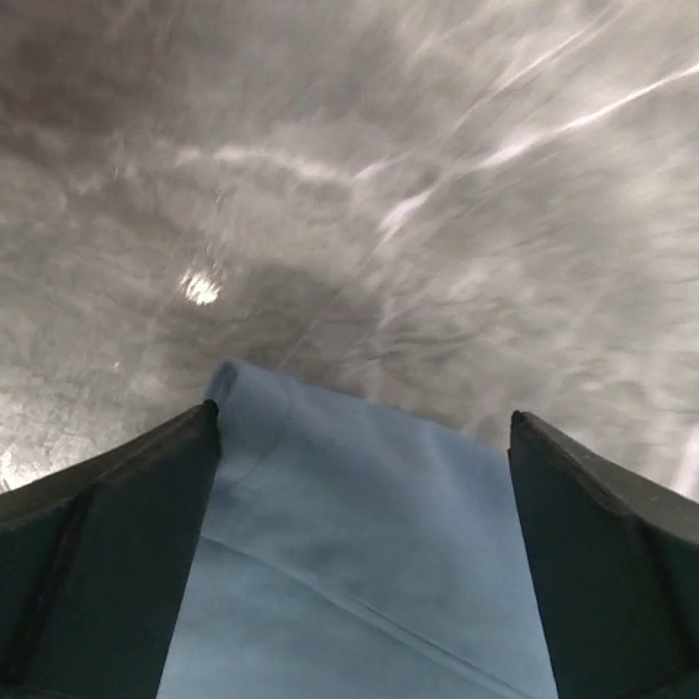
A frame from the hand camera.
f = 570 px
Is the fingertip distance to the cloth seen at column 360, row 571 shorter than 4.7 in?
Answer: yes
